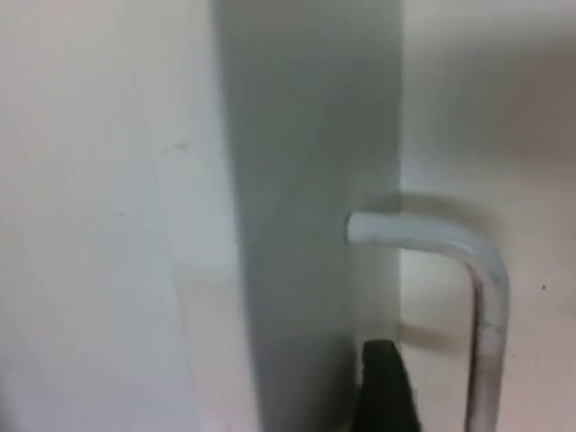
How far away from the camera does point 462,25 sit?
106mm

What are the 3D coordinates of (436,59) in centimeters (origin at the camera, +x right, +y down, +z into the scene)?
(2.9, -3.4, 11.3)

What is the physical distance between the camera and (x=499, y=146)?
4.41 inches

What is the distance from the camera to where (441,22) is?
108 millimetres

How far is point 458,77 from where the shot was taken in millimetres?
112

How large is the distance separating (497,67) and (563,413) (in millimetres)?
79

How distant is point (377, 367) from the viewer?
0.335ft

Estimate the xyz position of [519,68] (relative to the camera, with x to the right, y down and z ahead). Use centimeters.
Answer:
(4.2, -2.9, 10.4)

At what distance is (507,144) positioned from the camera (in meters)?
0.111

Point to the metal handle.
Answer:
[482, 298]

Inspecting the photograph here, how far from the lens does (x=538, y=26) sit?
99 millimetres

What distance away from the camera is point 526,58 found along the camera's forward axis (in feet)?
0.336
